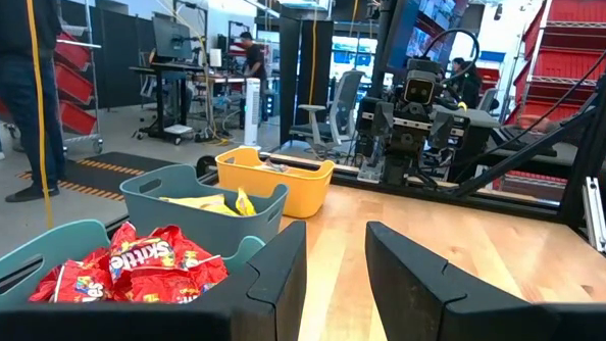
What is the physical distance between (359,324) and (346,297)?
0.044 m

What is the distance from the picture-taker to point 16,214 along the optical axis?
2.110 metres

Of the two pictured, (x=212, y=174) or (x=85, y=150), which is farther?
(x=85, y=150)

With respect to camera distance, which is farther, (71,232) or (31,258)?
(71,232)

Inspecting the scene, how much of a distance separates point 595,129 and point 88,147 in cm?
426.8

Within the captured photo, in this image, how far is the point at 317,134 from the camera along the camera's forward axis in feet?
10.555

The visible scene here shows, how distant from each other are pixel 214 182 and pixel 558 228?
708mm

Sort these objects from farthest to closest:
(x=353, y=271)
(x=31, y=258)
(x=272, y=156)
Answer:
1. (x=272, y=156)
2. (x=353, y=271)
3. (x=31, y=258)

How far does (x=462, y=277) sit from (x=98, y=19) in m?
4.926

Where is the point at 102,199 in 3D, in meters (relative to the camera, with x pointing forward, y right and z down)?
(2.451, -1.472, 0.215)

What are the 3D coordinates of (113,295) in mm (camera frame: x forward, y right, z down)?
(255, -146, 97)

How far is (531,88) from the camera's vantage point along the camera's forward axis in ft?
7.182

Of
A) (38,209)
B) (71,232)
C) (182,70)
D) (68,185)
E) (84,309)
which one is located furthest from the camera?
(182,70)

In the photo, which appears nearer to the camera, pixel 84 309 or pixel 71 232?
pixel 84 309

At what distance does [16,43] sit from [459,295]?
271.8cm

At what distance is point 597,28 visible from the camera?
80.67 inches

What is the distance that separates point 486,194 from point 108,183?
9.387ft

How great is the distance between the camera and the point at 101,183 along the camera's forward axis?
2751 mm

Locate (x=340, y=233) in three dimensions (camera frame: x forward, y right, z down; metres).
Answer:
(0.538, 0.061, 0.103)

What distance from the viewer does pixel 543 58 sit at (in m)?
2.157

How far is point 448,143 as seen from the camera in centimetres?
56.3

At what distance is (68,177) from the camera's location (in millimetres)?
2804

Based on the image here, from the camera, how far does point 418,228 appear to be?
58.5cm
